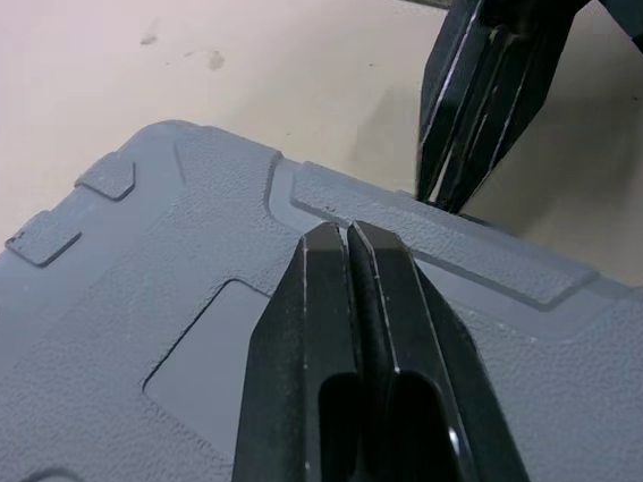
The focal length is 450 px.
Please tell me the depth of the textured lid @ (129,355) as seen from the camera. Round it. 0.09 meters.
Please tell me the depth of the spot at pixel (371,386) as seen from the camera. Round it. 0.06 meters.
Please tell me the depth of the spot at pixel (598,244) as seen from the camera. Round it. 0.15 meters.
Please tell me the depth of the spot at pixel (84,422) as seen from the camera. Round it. 0.08 meters.
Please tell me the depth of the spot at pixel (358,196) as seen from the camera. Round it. 0.12 meters.
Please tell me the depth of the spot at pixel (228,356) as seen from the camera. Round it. 0.09 meters.
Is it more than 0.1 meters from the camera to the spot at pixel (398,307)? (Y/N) N.
